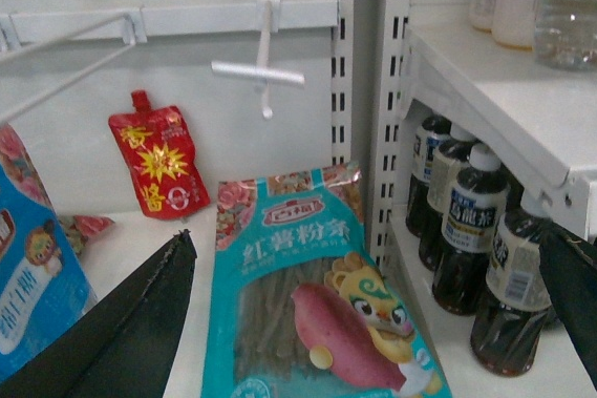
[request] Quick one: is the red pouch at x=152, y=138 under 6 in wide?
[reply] Yes
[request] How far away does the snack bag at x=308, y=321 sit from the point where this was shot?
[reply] About 36.8 cm
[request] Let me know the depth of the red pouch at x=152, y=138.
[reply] About 52.9 cm
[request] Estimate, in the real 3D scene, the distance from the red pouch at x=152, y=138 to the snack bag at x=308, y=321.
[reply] About 30.8 cm
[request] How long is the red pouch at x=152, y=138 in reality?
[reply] About 17.2 cm
